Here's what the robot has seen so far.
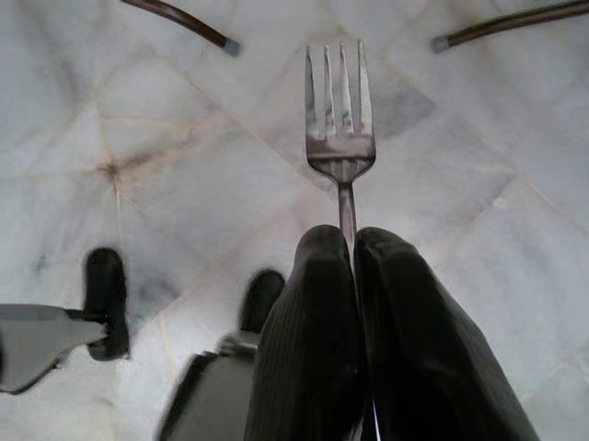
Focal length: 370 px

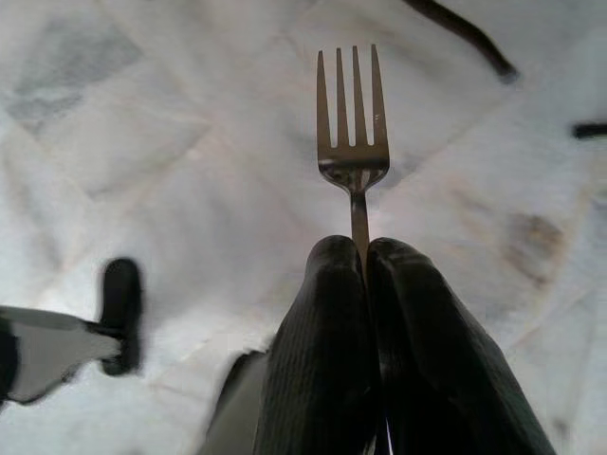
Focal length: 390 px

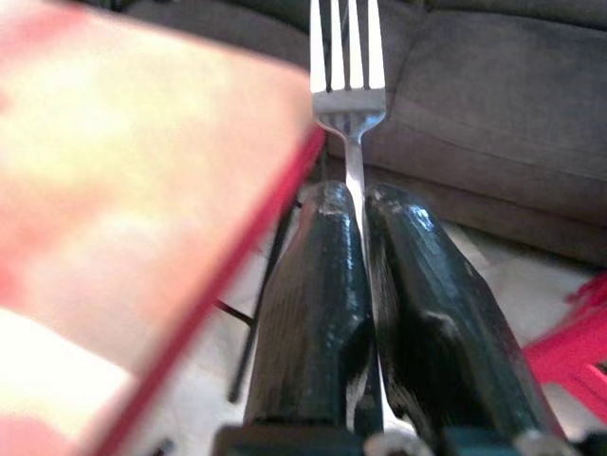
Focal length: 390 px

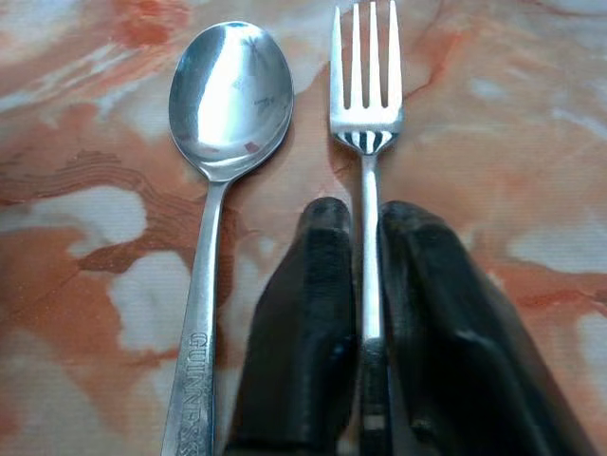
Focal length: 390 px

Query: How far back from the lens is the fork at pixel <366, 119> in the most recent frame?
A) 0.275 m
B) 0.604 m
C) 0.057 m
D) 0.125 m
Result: D
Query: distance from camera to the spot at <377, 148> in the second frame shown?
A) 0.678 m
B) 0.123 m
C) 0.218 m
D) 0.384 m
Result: B
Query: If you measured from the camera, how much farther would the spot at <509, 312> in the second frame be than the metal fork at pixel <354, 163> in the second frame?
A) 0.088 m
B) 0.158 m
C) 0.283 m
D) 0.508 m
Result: D
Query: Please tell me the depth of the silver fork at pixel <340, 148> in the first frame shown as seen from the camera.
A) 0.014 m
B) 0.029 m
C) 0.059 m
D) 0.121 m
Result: D
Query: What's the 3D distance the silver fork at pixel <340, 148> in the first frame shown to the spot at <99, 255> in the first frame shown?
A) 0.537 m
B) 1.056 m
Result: A
